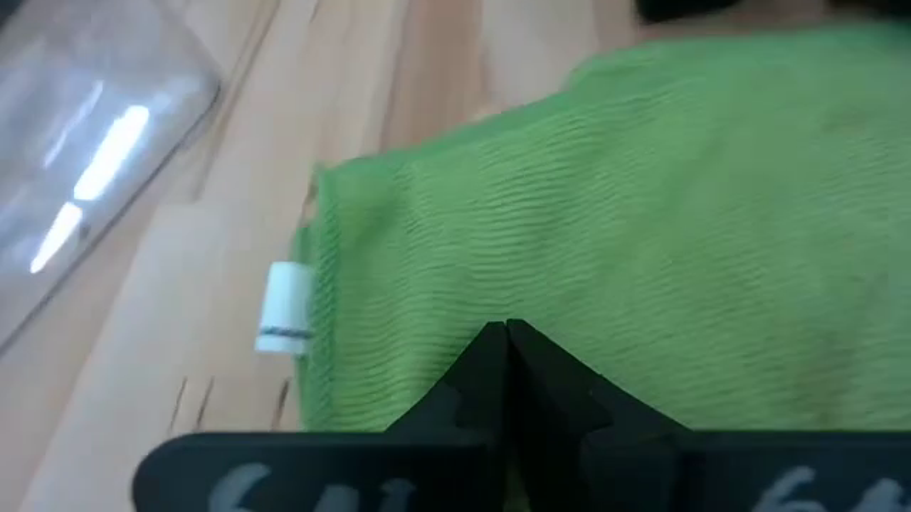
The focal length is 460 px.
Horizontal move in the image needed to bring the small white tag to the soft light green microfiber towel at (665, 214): right.
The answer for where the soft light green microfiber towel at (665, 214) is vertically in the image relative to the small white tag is up.
